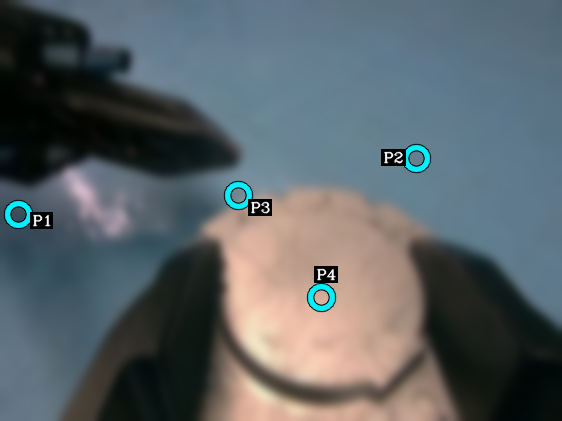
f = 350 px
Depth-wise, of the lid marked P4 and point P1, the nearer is the lid marked P4.
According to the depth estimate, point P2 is 19.7 cm from the camera.
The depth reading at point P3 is 19.0 cm.
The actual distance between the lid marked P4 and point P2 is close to 13.8 cm.
